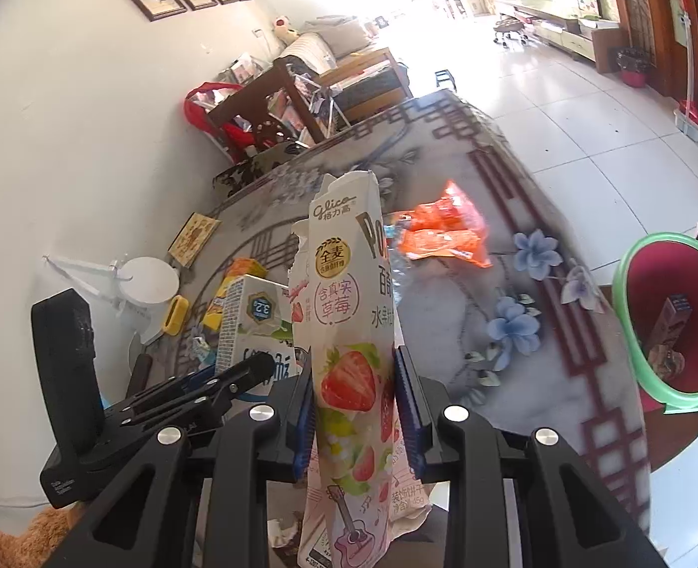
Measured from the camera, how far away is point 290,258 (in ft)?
1.627

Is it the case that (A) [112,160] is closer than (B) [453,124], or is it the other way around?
(B) [453,124]

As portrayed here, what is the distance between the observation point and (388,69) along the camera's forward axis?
5.582 feet

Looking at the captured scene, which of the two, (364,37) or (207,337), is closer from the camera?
(207,337)

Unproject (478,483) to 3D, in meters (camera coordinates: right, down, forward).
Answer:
(0.027, 0.041, 0.050)

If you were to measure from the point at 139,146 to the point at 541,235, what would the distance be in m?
1.140

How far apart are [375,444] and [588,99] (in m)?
2.236

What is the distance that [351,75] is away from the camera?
174.5cm

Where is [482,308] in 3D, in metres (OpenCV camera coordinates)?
(0.135, 0.026, 0.290)

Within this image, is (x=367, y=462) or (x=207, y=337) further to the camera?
(x=207, y=337)

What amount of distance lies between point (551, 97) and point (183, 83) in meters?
2.129

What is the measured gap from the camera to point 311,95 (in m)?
1.656

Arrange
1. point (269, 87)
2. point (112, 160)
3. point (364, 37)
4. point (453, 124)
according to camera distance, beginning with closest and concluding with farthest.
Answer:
point (453, 124)
point (112, 160)
point (269, 87)
point (364, 37)

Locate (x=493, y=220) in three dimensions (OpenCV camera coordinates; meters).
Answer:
(0.173, -0.077, 0.335)

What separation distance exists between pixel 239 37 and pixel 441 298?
236.5 cm

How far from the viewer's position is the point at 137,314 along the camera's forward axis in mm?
612

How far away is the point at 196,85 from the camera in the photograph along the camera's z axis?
110.6cm

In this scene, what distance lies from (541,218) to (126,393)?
2.863ft

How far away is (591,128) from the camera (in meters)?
1.126

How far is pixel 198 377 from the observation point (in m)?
0.199

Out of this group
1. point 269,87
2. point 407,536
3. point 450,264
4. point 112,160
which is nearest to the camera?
point 407,536

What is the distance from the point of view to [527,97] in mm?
1504

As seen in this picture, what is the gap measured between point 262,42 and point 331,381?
278.8 cm
